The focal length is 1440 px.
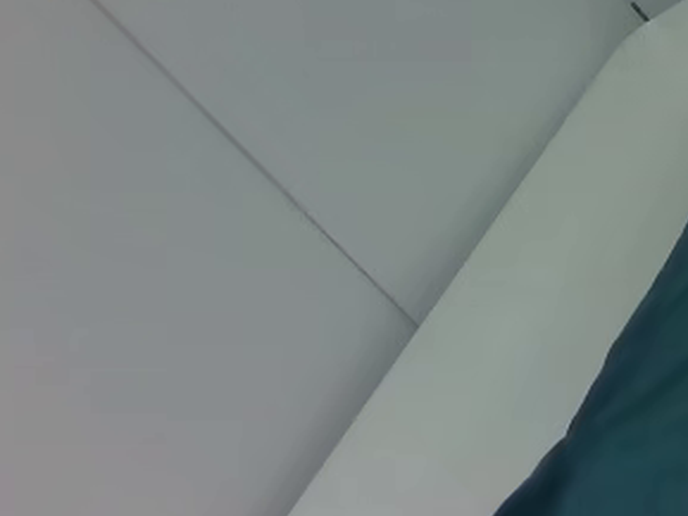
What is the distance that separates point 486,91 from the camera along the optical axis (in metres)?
1.16

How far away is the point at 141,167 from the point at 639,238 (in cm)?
35.3

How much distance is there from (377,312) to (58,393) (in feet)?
0.79

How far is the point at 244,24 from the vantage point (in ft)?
3.48

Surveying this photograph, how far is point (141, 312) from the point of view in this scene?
3.203 ft

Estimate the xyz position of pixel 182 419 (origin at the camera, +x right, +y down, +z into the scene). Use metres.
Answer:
(-0.105, 0.106, 0.975)

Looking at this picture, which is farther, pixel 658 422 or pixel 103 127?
pixel 103 127

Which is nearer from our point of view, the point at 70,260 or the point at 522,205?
the point at 70,260

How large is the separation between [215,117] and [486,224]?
236 millimetres

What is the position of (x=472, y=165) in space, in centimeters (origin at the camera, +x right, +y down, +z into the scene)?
(10.1, -7.3, 113.7)

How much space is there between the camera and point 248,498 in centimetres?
98.6

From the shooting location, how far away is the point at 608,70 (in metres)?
1.20

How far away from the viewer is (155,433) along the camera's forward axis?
0.96 metres

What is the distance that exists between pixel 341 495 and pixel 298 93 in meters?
0.32

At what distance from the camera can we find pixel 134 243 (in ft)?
3.23

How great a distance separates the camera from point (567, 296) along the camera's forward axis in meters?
0.86

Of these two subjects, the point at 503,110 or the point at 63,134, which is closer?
the point at 63,134

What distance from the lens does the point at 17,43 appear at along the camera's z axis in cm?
97.2

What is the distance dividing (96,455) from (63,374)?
0.06 metres

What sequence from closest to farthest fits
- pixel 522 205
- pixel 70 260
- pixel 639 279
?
1. pixel 639 279
2. pixel 70 260
3. pixel 522 205

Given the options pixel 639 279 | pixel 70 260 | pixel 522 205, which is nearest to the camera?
pixel 639 279

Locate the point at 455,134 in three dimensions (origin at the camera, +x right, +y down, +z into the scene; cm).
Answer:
(8.8, -9.8, 113.5)

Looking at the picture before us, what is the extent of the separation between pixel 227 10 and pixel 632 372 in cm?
49.4
